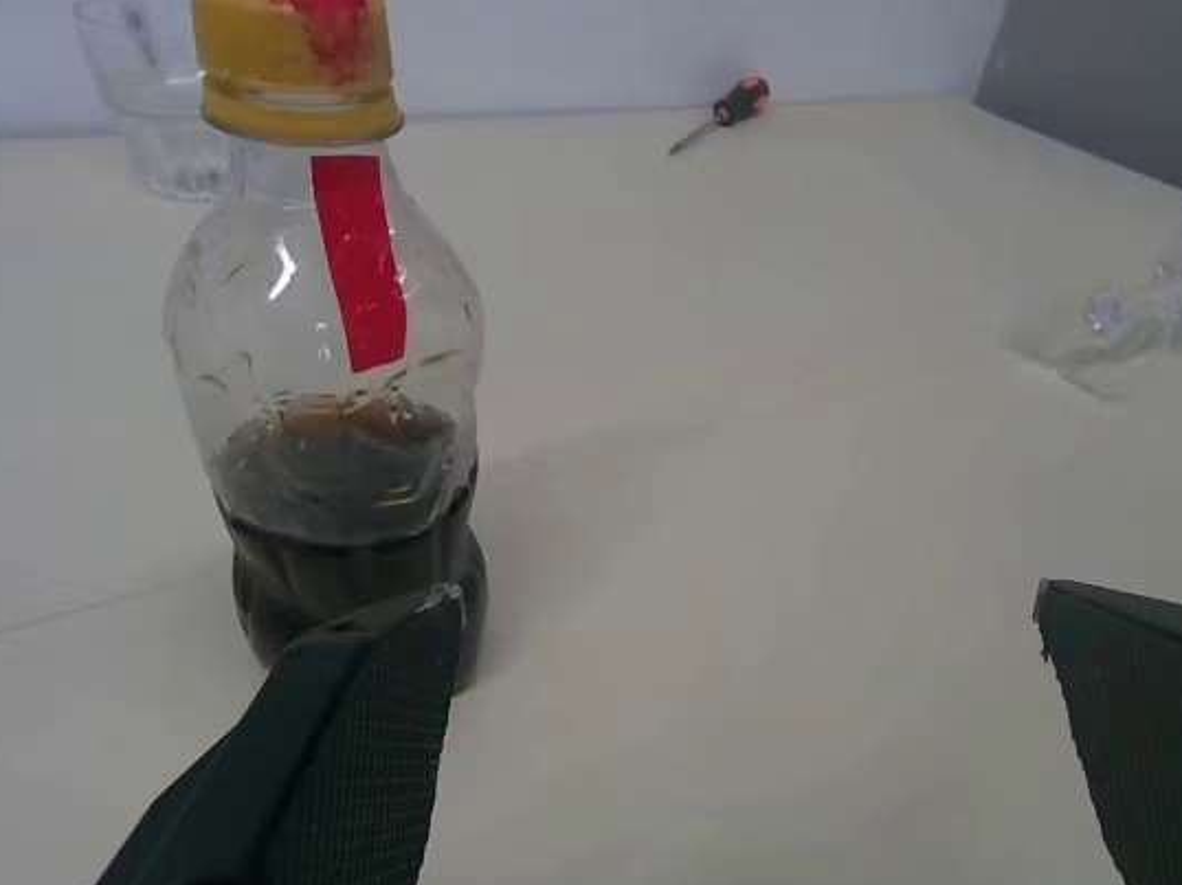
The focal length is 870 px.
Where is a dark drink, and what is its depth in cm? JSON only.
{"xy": [348, 528], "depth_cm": 17.6}
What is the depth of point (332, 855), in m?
0.066
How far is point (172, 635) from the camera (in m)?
0.230
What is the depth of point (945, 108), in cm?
77.8
